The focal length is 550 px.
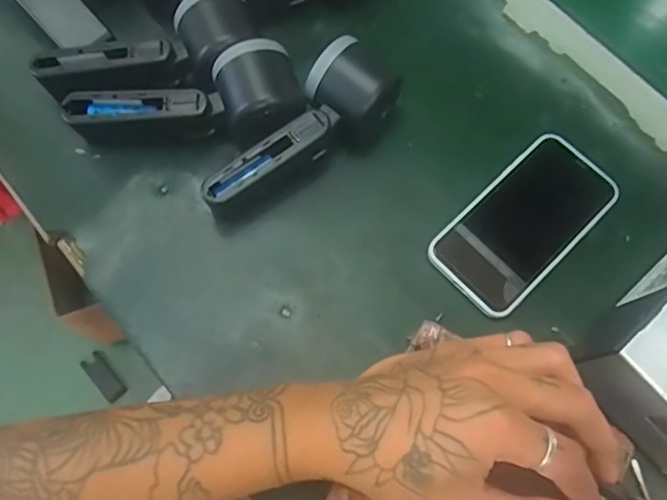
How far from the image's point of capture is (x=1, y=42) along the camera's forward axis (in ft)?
1.419

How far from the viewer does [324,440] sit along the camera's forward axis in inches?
11.02

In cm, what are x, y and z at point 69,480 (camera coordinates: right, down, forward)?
(-13.1, 11.4, 27.3)

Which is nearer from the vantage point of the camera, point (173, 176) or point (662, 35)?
point (173, 176)

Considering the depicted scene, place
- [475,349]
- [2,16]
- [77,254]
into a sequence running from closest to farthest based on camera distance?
[475,349], [77,254], [2,16]

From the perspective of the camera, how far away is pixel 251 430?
0.285m

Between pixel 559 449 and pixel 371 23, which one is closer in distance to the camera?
pixel 559 449

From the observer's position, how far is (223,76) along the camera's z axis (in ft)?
1.273

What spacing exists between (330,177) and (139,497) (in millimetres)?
250

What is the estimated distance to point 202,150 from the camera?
418mm

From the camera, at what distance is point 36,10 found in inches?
16.76

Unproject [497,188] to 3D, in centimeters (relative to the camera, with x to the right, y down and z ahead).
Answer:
(12.3, -4.6, 41.2)

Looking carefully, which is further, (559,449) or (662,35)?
(662,35)

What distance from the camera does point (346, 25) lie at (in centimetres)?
47.3

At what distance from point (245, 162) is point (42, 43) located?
0.654 feet

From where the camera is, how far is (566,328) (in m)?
0.393

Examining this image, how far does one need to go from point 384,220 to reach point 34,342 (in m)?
0.985

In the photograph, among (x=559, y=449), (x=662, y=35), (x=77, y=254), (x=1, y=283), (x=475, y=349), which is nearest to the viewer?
(x=559, y=449)

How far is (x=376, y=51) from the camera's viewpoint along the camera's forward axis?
1.511 feet

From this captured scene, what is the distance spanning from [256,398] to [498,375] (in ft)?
0.425

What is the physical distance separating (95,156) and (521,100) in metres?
0.338

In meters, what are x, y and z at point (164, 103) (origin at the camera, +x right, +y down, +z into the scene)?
(-0.118, -0.103, 0.384)

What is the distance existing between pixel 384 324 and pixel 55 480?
21.6cm
